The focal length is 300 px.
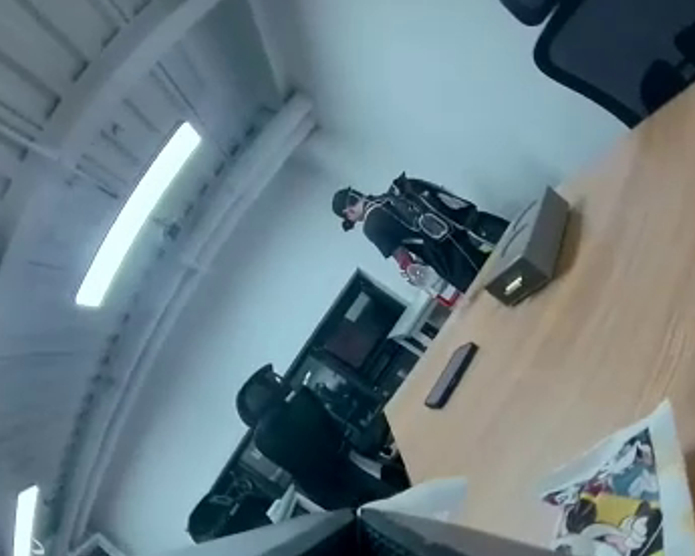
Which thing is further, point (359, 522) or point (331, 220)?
point (331, 220)

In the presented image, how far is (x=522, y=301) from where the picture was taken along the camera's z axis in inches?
19.74

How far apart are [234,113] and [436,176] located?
1851mm

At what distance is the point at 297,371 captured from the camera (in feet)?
9.599

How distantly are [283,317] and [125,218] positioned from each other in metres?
1.647

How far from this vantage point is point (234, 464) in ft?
8.847

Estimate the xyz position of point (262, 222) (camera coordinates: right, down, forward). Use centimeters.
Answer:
(-82.5, -56.2, 305.3)

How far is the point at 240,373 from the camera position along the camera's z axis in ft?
9.153

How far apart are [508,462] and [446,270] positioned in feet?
4.779

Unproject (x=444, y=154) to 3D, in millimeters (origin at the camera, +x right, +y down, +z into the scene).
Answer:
(643, -868, 2075)

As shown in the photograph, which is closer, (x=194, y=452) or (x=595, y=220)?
(x=595, y=220)

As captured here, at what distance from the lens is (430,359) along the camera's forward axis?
82.4 cm

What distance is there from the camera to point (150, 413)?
2730 mm

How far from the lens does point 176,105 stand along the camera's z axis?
207.8 cm

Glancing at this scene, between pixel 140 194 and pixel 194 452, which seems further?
pixel 194 452

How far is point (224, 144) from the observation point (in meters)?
2.818

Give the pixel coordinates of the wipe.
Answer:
[426,496]

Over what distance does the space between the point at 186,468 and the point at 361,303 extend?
259.4cm
